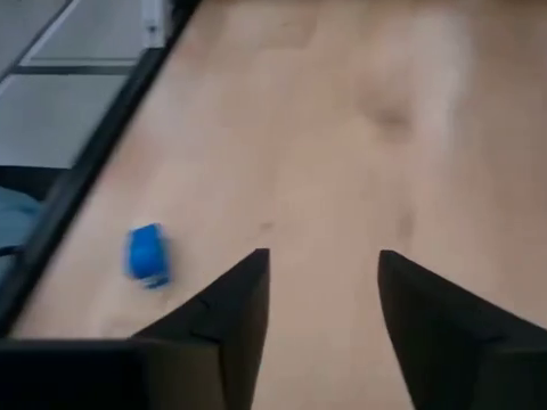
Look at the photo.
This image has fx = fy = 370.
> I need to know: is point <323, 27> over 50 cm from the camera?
No.
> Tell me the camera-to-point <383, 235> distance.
About 22.2 cm.
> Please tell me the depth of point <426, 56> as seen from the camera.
30.2 cm, roughly.
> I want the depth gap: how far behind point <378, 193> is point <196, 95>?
Point <196, 95> is farther by 9.0 cm.
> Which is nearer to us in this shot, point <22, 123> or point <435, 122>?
Point <435, 122> is closest.
